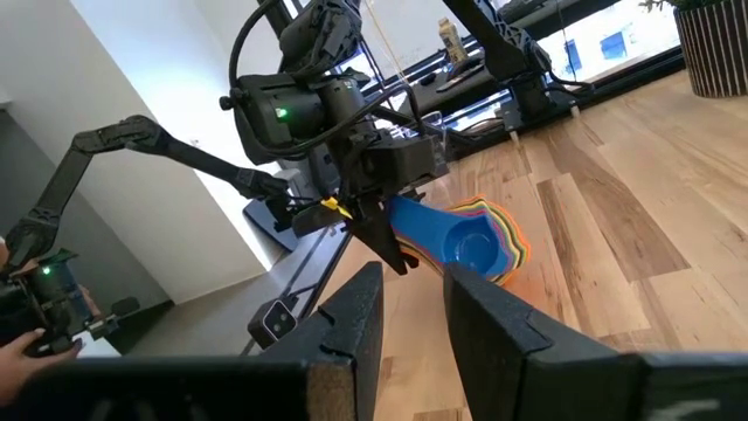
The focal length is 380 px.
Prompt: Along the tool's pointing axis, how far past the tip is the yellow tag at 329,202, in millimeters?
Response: 220

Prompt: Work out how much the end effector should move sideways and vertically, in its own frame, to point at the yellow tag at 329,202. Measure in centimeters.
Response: left by 5.8 / down by 5.4

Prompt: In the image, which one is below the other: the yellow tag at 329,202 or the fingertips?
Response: the fingertips

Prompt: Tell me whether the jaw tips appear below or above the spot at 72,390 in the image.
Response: above

